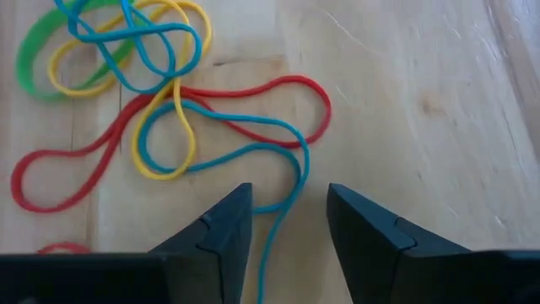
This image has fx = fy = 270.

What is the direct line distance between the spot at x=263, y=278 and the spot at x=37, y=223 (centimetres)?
10.0 cm
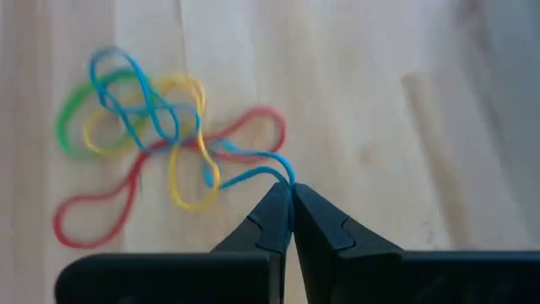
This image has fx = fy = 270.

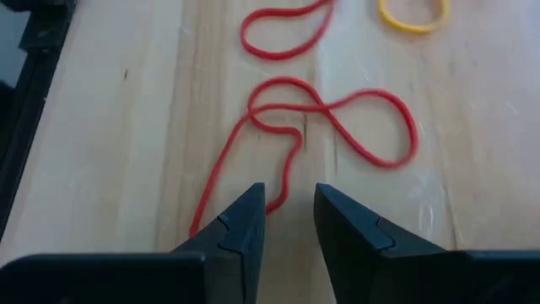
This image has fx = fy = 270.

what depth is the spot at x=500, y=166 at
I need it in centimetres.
10.5 cm
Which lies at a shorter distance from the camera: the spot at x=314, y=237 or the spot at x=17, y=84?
The spot at x=314, y=237
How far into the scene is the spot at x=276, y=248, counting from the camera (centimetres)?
10.5 cm
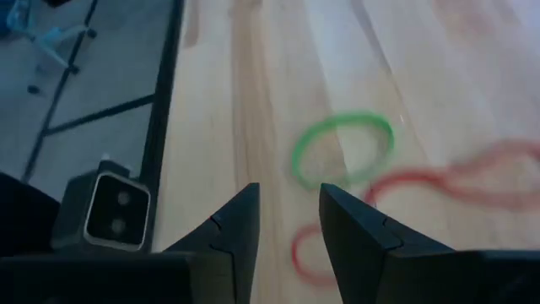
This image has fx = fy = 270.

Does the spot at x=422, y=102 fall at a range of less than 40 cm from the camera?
Yes
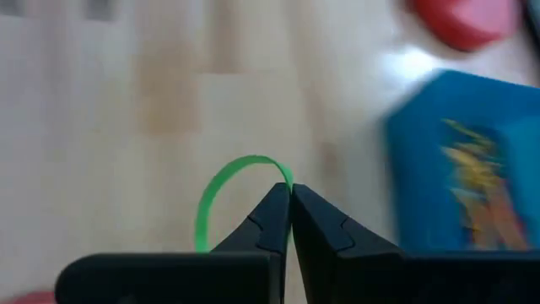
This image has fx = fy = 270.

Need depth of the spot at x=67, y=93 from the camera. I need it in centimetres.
18.7 cm
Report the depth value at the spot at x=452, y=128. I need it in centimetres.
28.4 cm
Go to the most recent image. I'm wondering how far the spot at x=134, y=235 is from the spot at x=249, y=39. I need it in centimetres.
18.0 cm
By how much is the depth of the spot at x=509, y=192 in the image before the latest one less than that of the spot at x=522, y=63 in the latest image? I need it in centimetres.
21.8 cm
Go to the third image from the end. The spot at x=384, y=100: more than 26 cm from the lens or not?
No
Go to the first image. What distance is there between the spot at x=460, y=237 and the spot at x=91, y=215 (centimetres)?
14.8 cm
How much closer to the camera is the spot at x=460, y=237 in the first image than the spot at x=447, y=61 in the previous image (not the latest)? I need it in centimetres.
8.4 cm
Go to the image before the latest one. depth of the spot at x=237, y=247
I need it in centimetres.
6.2 cm
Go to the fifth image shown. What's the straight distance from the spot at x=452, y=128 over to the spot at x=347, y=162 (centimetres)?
13.5 cm
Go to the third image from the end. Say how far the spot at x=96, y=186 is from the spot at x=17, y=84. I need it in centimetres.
8.0 cm
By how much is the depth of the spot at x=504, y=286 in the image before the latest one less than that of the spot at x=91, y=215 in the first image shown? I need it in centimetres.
8.1 cm
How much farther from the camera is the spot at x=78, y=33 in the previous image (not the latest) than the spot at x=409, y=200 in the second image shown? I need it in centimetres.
213.2 cm
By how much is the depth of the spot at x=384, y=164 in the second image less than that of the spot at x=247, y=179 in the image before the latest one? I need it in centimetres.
3.3 cm
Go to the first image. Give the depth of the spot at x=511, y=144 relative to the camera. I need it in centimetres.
10.7 cm
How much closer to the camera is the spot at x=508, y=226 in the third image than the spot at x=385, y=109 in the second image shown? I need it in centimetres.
6.9 cm
